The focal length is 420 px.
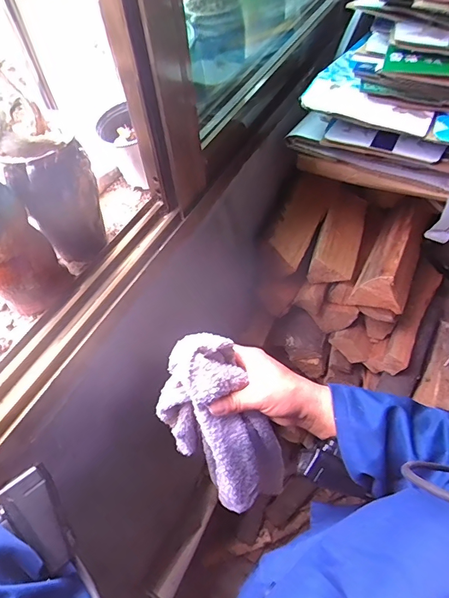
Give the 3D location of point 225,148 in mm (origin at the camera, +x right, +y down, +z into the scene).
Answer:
(1, -198, 553)

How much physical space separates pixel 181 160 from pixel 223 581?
1.148 meters

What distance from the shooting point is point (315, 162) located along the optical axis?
0.626 metres

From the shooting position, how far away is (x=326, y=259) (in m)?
0.695

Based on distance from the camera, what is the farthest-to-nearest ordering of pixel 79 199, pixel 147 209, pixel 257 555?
pixel 257 555 > pixel 147 209 > pixel 79 199

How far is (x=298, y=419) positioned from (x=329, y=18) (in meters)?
0.740

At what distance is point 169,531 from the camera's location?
34.50 inches

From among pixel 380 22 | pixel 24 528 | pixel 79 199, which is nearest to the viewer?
pixel 24 528

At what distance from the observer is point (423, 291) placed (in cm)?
81.6

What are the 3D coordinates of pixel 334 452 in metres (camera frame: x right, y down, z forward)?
(0.110, 0.153, 0.420)

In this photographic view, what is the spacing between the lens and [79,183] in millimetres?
414

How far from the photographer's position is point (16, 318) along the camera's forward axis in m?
0.447

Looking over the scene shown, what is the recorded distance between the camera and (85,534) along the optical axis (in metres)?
0.747

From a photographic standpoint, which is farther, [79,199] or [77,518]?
[77,518]

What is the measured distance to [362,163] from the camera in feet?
1.965

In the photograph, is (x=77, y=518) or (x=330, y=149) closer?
(x=330, y=149)

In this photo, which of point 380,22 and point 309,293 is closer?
point 380,22

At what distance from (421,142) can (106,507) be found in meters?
0.769

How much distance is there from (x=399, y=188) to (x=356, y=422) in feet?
1.227

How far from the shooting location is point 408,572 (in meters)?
0.234

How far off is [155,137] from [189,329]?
0.331m

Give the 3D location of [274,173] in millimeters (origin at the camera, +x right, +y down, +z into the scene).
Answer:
(78, -197, 662)

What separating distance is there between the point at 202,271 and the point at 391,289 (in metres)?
0.289
